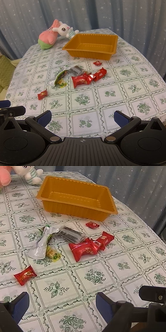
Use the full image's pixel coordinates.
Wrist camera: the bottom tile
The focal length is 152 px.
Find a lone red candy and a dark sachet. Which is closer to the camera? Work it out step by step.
Lone red candy: pixel (25, 275), depth ≈ 32.6 cm
Dark sachet: pixel (70, 234), depth ≈ 41.8 cm
Compare the depths: 32.6 < 41.8
Closer to the camera: lone red candy
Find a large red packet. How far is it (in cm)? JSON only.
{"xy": [83, 251], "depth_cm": 38.2}
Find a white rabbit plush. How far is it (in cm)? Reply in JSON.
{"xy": [26, 167], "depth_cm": 56.3}
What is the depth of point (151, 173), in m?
0.997
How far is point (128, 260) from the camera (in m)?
0.421
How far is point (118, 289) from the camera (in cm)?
35.3
